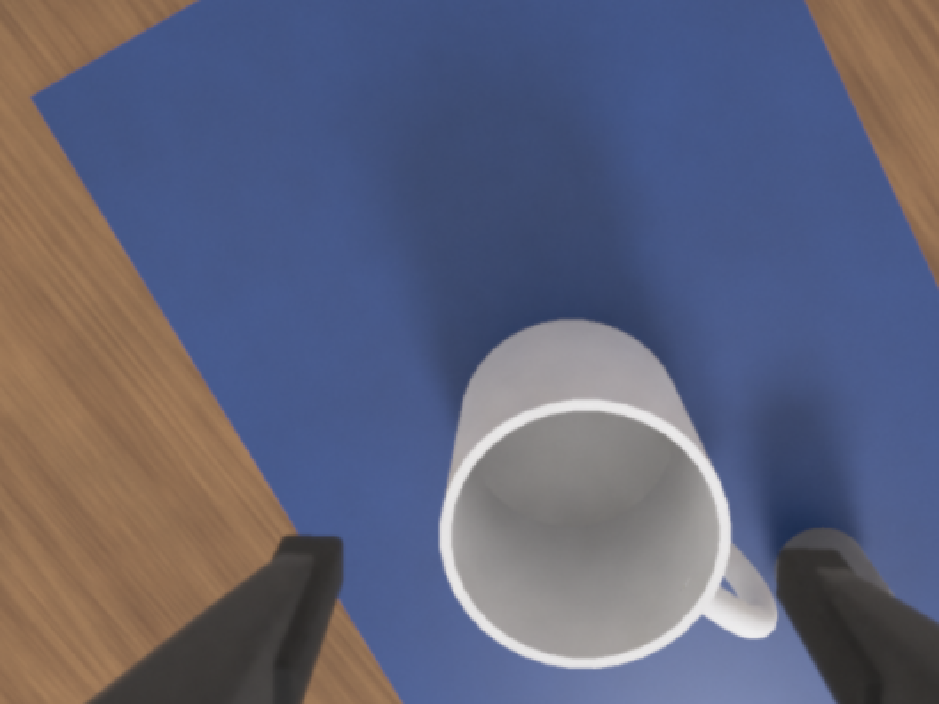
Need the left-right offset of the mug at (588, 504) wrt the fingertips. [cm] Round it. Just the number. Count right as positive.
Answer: 2
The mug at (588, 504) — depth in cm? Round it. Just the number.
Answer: 35
